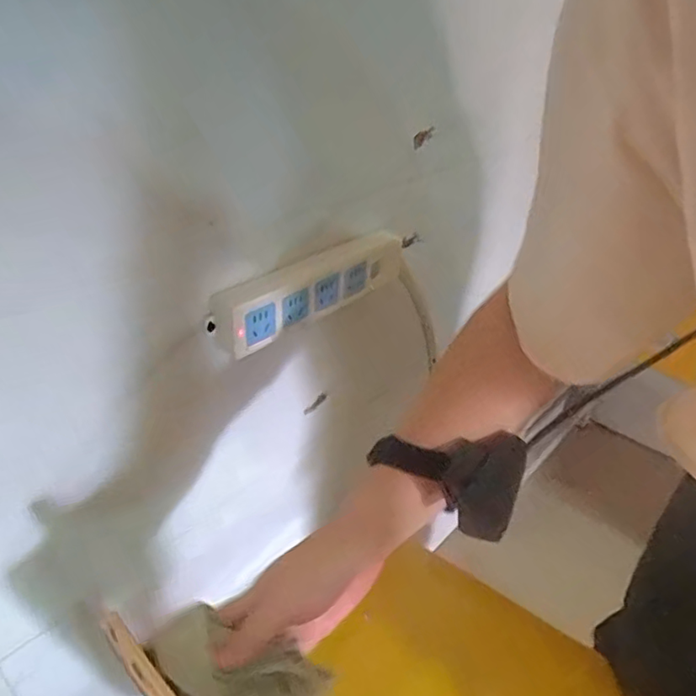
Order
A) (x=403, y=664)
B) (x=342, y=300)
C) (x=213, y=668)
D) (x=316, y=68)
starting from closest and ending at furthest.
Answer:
(x=213, y=668) → (x=316, y=68) → (x=342, y=300) → (x=403, y=664)

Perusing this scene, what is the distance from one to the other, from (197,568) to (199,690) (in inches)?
12.82

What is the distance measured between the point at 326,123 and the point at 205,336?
0.21 m

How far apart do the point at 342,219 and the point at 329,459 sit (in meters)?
0.34

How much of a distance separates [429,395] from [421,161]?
345mm

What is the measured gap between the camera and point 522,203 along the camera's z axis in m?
0.79

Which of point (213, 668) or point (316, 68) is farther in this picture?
point (316, 68)

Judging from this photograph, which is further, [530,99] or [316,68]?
[530,99]

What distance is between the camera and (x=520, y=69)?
0.68 m

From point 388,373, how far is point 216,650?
470mm

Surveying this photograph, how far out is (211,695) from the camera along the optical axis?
1.114 ft

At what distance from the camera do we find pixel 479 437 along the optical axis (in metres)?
0.40

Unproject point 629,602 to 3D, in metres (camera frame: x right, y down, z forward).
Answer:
(0.316, 0.285, 0.642)

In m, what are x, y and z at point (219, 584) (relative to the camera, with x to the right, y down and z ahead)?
(-0.155, 0.285, 0.694)

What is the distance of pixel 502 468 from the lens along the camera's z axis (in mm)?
396

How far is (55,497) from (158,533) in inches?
5.39

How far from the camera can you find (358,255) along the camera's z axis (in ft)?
1.95

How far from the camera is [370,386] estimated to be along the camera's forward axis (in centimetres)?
77.1

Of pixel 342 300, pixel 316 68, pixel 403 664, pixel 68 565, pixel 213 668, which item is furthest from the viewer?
pixel 403 664

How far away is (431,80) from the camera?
598 millimetres

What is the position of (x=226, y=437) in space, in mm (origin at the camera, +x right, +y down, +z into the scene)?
(-124, 92, 591)

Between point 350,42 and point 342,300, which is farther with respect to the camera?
point 342,300

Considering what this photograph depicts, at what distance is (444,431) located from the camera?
15.73 inches
